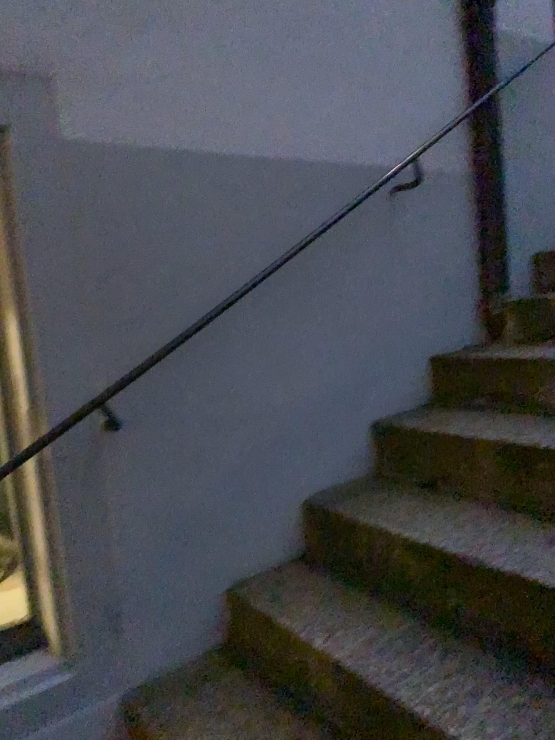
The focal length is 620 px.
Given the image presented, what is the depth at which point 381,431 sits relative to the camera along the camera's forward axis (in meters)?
2.05

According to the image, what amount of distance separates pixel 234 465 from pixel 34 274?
0.76m

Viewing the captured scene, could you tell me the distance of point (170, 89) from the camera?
1.65m

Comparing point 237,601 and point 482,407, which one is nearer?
point 237,601

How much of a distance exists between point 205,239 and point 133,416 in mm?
526

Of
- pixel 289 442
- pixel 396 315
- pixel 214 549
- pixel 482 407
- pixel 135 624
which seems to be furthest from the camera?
pixel 396 315

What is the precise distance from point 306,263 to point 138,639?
1184mm

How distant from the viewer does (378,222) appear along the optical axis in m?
2.16

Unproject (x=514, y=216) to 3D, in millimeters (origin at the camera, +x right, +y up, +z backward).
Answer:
(976, 594, -2523)

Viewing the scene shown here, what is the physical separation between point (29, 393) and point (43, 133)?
0.62 metres

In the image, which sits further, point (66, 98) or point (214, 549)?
point (214, 549)

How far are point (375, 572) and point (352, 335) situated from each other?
0.79m

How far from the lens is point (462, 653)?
1330 millimetres

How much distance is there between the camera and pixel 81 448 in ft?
4.96

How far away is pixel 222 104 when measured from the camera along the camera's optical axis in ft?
5.77

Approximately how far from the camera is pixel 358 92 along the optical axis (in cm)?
209

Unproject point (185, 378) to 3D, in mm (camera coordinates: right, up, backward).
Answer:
(-249, -46, -1679)

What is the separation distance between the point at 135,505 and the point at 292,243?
899mm

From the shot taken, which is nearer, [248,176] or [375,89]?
[248,176]

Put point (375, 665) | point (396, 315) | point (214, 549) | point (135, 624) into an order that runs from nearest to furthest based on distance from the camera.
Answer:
point (375, 665) → point (135, 624) → point (214, 549) → point (396, 315)

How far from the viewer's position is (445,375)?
2.17 metres

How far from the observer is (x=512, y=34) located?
2.60m

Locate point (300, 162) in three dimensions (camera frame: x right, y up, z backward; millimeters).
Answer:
(77, 630, -1940)
